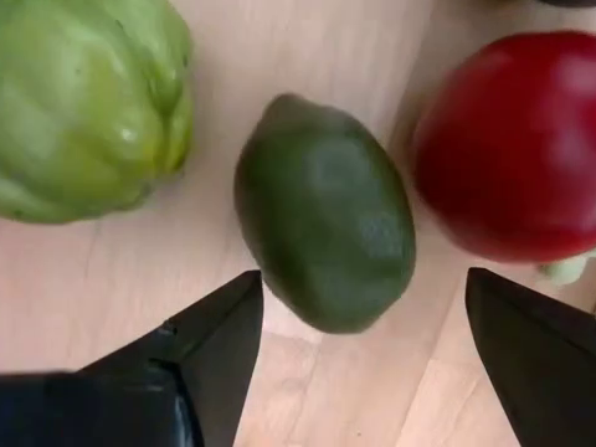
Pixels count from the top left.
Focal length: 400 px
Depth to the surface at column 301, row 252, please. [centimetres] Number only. 11.2
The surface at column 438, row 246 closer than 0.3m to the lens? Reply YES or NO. YES
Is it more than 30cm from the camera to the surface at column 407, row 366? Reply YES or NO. NO
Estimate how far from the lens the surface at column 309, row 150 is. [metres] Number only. 0.110
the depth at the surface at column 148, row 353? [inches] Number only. 2.7
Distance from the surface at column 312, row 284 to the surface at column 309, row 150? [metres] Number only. 0.037
